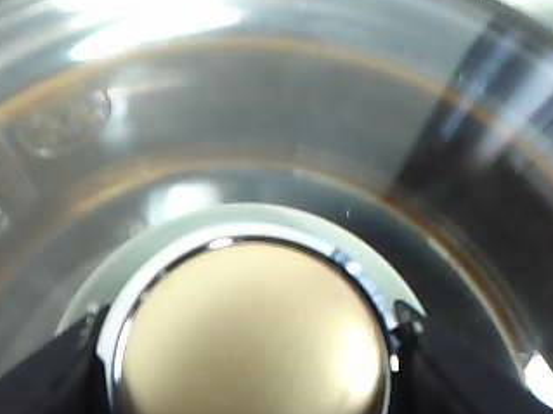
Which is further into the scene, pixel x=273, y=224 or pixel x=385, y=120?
pixel x=385, y=120
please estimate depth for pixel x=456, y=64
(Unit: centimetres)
21.3 centimetres
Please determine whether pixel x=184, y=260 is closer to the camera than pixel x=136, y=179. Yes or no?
yes
